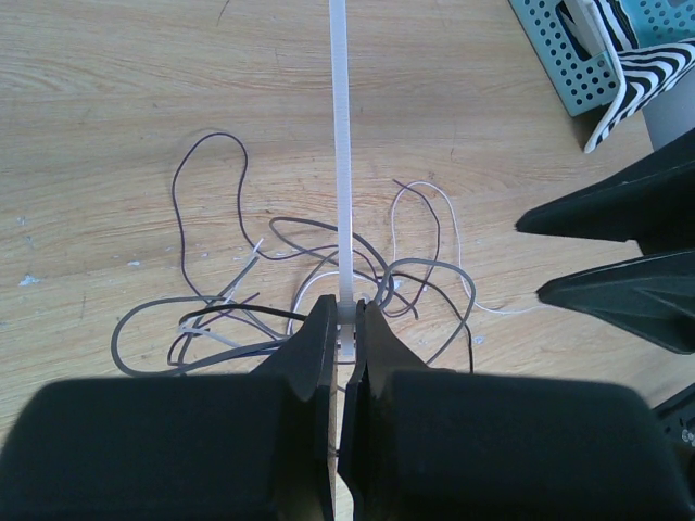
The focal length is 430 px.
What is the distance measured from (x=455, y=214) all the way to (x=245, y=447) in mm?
461

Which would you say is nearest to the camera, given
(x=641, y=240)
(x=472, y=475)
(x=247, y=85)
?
(x=472, y=475)

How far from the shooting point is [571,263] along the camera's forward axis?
1.779ft

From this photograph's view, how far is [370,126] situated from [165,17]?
0.683 feet

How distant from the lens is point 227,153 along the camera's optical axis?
0.368 m

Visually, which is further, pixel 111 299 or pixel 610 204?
pixel 111 299

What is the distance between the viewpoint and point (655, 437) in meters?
0.031

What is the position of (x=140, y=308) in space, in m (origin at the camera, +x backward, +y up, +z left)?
(-0.320, -0.036, 0.157)

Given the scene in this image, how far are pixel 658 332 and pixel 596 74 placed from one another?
455 mm

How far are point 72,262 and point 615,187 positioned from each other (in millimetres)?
344

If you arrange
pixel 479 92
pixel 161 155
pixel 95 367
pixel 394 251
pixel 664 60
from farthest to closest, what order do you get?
pixel 664 60 > pixel 479 92 > pixel 394 251 > pixel 161 155 > pixel 95 367

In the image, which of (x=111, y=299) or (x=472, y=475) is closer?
(x=472, y=475)

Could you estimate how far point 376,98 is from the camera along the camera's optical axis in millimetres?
446

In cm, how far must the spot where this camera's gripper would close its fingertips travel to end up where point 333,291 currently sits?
24.3

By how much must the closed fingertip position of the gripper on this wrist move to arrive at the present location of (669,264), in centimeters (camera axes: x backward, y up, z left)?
(-2.2, 1.7, -13.8)

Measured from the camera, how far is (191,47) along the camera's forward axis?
1.208ft

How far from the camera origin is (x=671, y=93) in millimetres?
681

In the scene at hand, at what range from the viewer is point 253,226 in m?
0.368

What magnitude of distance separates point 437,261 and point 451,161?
0.119m

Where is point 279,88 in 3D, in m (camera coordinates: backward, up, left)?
(-0.399, 0.163, 0.064)

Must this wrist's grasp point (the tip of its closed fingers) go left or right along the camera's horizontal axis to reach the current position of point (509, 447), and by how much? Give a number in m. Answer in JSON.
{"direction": "right", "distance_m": 0.018}

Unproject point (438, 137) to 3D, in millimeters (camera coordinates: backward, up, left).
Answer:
(-476, 140, -101)

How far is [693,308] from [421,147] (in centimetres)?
32.2

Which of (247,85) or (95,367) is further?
(247,85)

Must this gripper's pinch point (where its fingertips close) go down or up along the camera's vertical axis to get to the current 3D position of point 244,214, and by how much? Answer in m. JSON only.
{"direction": "up", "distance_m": 0.059}

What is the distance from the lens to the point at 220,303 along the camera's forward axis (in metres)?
0.346

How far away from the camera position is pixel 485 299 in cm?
47.1
